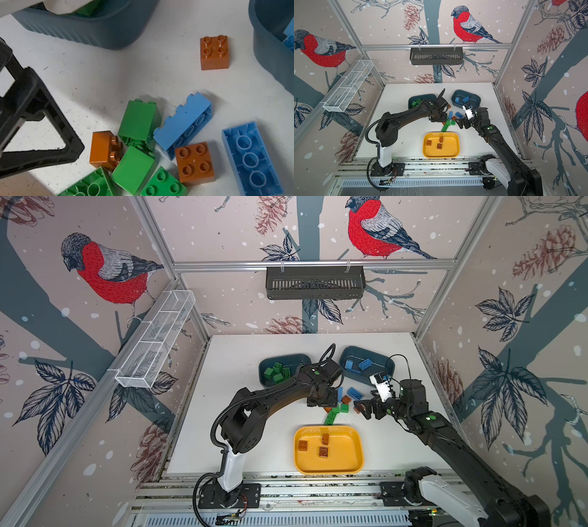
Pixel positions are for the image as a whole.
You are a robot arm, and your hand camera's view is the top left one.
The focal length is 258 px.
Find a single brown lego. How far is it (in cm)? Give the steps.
Position in the image: (214, 52)
Opposite edges: (213, 36), (215, 69)
Size in the image = sqrt((215 - 213)**2 + (69 - 36)**2) = 33 px
Real size ~ 3.6 cm
Depth = focal length * real size / size in the image = 258 * 3.6 / 33 = 28.1 cm
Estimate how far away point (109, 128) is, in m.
0.302
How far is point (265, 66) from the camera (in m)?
0.278
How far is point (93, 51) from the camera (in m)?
0.366
